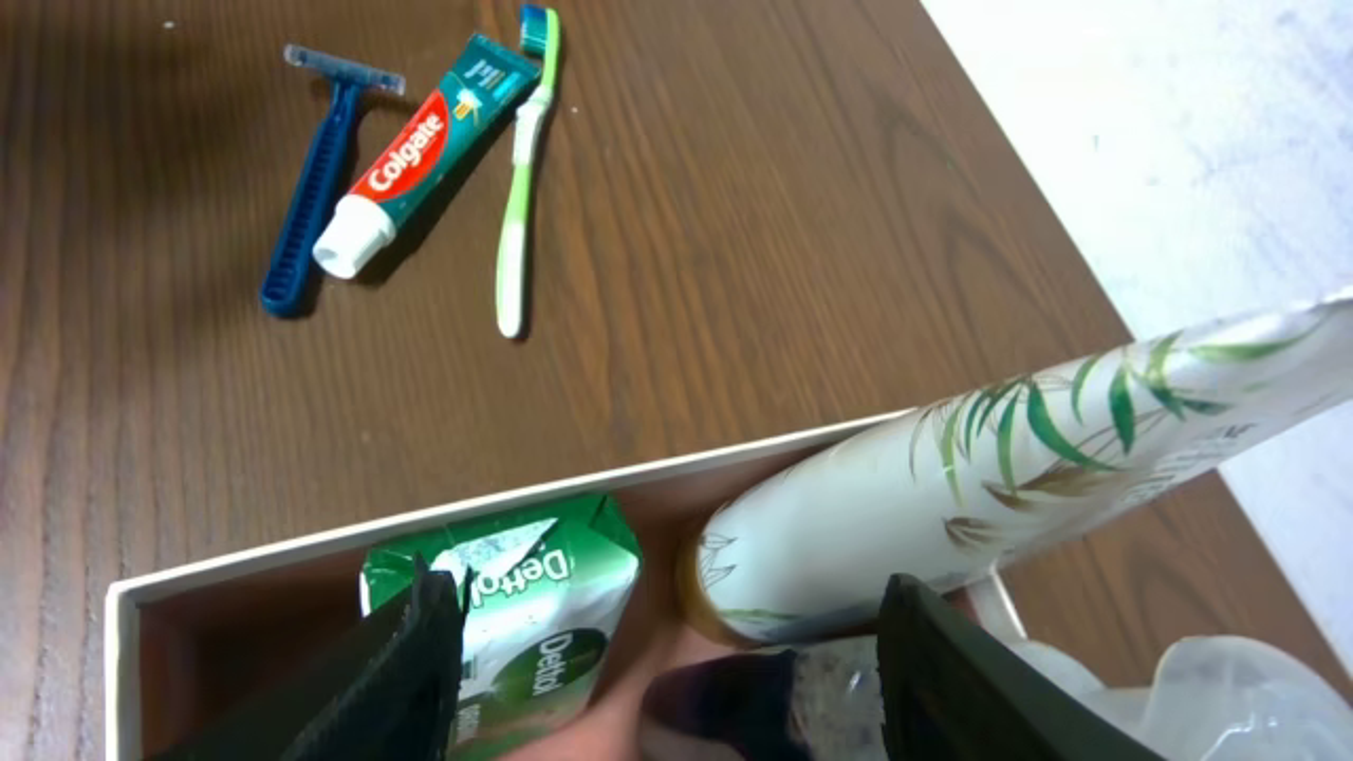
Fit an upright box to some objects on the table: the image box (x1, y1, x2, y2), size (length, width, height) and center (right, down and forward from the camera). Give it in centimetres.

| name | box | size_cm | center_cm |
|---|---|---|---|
| blue razor | [260, 44, 406, 317] | [10.8, 4.5, 1.6] | [-13.9, -7.5, 24.6] |
| toothpaste tube | [313, 34, 539, 279] | [13.8, 3.0, 2.1] | [-9.6, -9.1, 27.0] |

